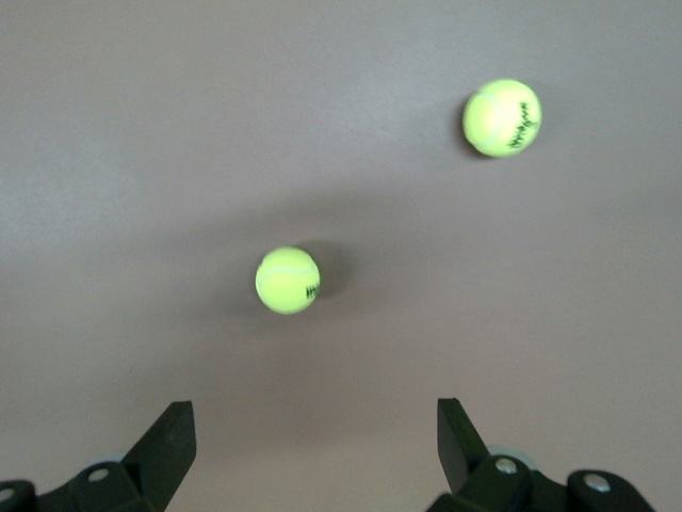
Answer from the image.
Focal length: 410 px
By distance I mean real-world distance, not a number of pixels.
The distance from the point at (288,442) to the point at (567,287) is 15.2in.
The vector from the point at (113,209) to the point at (22,259) has a length of 5.1in.
The camera's distance to the point at (536,352) comes out to 19.1in.
The range from the camera to the point at (288,442) is 20.6in.
The point at (470,156) and the point at (536,352) are 9.6in apart.
